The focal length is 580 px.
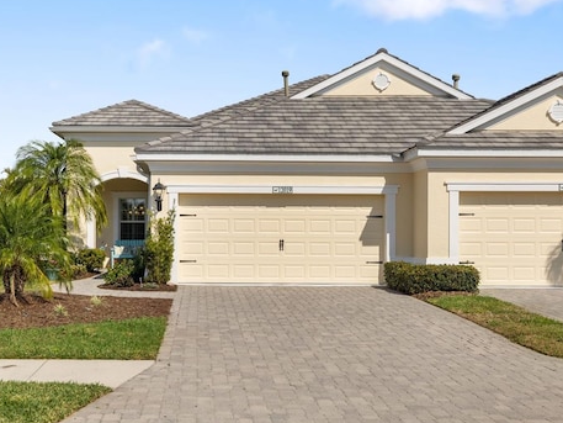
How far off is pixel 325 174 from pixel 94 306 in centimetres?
770

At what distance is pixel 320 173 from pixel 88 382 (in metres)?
11.0

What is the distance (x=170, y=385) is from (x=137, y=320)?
418 cm

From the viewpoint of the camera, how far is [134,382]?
6764 mm

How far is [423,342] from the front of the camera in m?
9.33

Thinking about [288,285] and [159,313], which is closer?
[159,313]

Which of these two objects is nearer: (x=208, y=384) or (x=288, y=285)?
(x=208, y=384)

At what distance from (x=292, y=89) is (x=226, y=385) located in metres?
18.3

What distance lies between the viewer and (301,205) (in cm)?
1681

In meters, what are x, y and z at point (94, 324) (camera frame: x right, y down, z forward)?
(-3.25, 1.97, 10.05)

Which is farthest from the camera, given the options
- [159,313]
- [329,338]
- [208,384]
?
[159,313]

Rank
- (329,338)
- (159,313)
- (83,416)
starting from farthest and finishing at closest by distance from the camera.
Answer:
1. (159,313)
2. (329,338)
3. (83,416)

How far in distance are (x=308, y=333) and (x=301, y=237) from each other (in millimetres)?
7034

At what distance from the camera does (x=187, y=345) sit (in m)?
8.77

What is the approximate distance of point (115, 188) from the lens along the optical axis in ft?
74.8

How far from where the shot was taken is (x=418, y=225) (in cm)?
1647

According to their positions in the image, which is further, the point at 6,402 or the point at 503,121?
the point at 503,121

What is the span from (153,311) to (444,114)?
12.3m

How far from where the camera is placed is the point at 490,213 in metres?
15.9

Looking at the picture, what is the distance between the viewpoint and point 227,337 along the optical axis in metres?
9.47

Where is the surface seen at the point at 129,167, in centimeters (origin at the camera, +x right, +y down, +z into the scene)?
(-576, -168, 2215)

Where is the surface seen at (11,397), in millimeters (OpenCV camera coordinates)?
(-2779, 1916, 5940)

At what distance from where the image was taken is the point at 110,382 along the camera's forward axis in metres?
6.74
